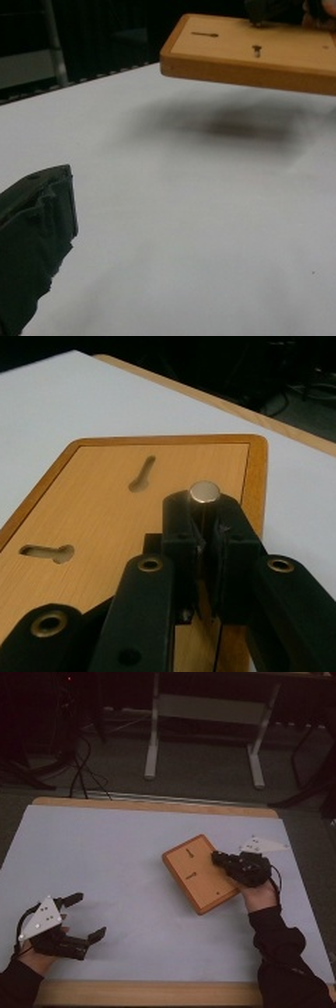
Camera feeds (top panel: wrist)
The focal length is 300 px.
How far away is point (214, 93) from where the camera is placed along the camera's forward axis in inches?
17.92

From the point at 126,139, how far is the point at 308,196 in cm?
19.4

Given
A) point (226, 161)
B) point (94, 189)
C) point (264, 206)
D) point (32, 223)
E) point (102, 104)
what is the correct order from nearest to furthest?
1. point (32, 223)
2. point (264, 206)
3. point (94, 189)
4. point (226, 161)
5. point (102, 104)

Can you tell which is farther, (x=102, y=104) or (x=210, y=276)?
(x=102, y=104)

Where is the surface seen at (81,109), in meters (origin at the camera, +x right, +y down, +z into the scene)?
(-0.111, -0.075, 0.405)

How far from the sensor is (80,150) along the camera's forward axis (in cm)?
31.6

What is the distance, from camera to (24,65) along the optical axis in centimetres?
172.8

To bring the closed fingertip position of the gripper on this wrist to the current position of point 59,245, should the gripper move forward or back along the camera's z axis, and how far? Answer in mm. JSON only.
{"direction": "back", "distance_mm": 29}

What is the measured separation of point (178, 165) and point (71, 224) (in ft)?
0.668

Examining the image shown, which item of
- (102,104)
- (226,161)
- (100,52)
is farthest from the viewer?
(100,52)

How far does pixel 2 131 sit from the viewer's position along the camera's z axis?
0.358 meters

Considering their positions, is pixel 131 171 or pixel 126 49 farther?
pixel 126 49

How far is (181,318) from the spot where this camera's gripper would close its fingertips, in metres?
0.089

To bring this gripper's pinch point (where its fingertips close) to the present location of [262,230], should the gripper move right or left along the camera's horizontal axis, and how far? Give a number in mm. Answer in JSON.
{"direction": "right", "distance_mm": 49}

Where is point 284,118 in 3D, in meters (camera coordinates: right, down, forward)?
(0.149, -0.063, 0.375)

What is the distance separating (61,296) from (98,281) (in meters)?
0.021

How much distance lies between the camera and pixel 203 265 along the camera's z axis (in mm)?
190

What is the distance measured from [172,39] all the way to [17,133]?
200mm

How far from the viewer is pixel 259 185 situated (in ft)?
0.849

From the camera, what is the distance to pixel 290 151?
1.005 ft

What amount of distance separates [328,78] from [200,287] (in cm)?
19.3

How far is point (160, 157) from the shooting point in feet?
0.992

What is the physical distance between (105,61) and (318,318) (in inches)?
86.33

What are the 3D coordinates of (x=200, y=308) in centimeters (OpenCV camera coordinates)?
(1.8, 7.8, 16.6)

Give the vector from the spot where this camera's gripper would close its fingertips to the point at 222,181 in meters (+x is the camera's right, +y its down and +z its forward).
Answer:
(0.029, 0.004, 0.153)

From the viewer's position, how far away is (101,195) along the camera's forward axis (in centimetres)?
25.4
